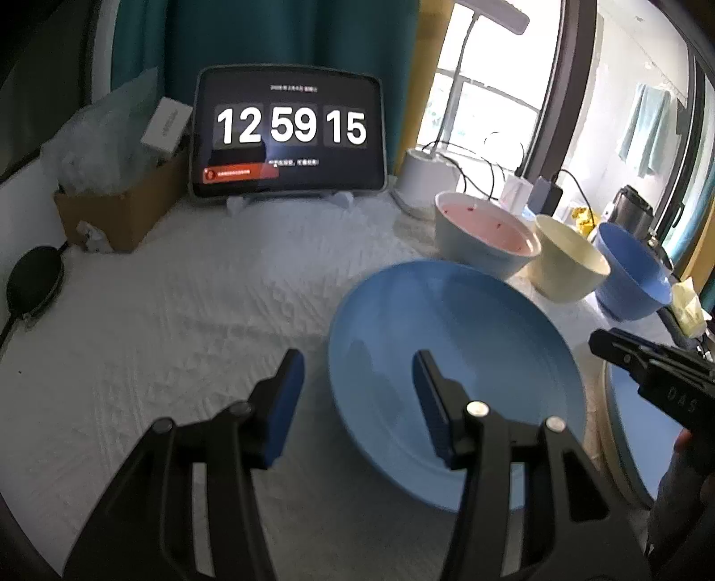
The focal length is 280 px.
> Any idea how far the spot at (140, 313) is from the spot at (287, 498)?
[A] 16.5 centimetres [B] 32.0 centimetres [C] 120.6 centimetres [D] 62.2 centimetres
A
> How far into the scene is the spot at (485, 409), counting from the camera?
[A] 12.8 centimetres [B] 22.3 centimetres [C] 7.4 centimetres [D] 4.3 centimetres
C
> State how much farther from the camera the spot at (270, 94) is than the spot at (287, 498).
[A] 15.8 centimetres [B] 29.1 centimetres
A
> What depth would a depth sensor at the camera report for the spot at (171, 324)?
[A] 16.2 centimetres [B] 34.9 centimetres
A
> What's the camera's distance to the spot at (325, 405)?
[A] 14.6 centimetres [B] 21.0 centimetres
A
